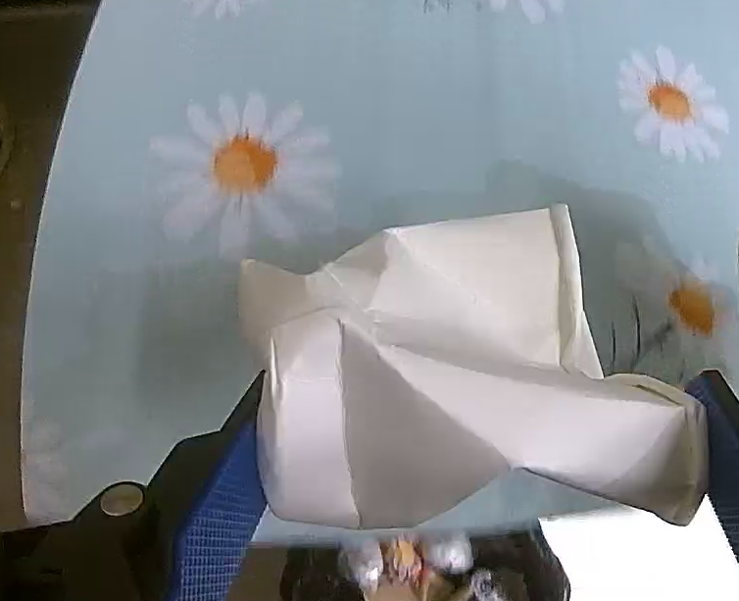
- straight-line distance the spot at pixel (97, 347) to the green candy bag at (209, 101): Not in frame.
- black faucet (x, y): No black faucet in view.
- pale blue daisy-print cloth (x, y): (451, 79)
